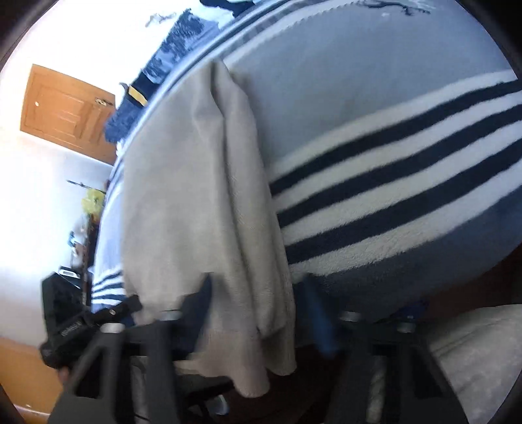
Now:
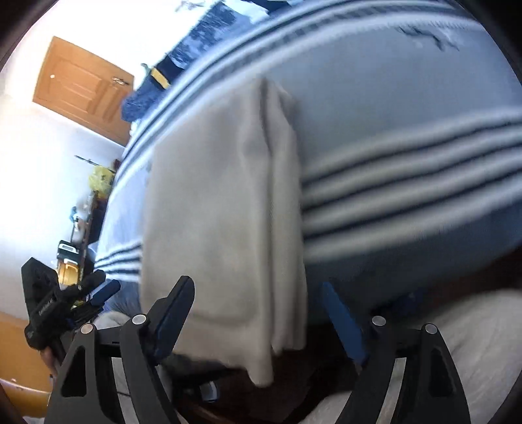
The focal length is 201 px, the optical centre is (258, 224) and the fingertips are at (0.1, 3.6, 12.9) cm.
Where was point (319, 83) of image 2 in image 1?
[276, 74]
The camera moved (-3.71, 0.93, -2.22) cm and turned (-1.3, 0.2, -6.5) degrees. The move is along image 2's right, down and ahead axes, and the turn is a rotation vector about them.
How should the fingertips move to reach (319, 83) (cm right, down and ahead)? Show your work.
Match in image 1: (276, 74)
Lens distortion: too large to triangulate
Estimated depth ≈ 18.4 cm
Right of the camera ≈ 7.2 cm
Down from the camera ≈ -16.6 cm
Offset = (right, down, depth) − fingertips = (7.2, -16.6, 18.4) − (0.1, 3.6, 12.9) = (7.1, -20.2, 5.5) cm
Is that point where the fingertips would close? no
